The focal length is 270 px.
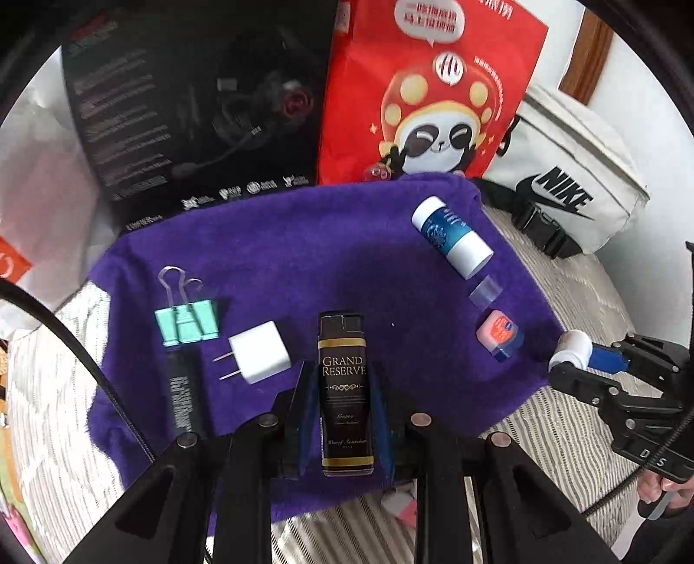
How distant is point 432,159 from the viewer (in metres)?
0.242

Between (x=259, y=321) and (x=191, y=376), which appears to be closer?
(x=191, y=376)

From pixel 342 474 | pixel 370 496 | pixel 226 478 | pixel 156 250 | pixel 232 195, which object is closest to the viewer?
pixel 226 478

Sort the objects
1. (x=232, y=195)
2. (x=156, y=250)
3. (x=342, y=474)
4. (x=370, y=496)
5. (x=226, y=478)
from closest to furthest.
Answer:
(x=226, y=478), (x=342, y=474), (x=370, y=496), (x=156, y=250), (x=232, y=195)

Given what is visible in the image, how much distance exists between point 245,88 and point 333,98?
0.072 meters

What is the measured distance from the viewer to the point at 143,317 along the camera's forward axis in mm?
153

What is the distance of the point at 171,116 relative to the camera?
131mm

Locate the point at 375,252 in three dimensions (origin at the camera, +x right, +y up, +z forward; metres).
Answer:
(0.027, 0.041, 0.220)

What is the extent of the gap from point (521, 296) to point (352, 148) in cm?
20.3

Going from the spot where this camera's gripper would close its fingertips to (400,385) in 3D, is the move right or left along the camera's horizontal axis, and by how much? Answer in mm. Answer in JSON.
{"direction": "right", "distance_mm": 39}

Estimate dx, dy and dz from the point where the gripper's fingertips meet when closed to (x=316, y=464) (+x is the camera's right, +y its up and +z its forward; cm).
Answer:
(-1.5, -5.9, 0.2)

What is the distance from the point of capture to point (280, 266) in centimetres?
20.1

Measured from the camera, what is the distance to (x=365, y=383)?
114 millimetres

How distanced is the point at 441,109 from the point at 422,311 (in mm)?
193

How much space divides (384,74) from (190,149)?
167mm

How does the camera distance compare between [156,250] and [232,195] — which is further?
[232,195]

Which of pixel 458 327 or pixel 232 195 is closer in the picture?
pixel 458 327

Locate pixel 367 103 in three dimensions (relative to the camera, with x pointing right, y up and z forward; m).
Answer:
(0.020, 0.163, 0.175)

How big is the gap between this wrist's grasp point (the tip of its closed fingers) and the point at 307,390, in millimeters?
37

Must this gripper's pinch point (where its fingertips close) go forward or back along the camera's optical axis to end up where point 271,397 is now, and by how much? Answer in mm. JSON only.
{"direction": "forward", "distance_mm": 23}

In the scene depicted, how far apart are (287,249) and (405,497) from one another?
0.648 feet

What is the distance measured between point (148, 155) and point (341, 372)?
0.217 m

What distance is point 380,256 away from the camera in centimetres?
21.9

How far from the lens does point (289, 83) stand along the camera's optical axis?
0.495 feet

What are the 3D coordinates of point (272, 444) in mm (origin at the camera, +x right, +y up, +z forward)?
(-21, -44, 71)

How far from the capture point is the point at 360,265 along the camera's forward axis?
0.694ft

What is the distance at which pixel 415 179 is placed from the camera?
0.786ft
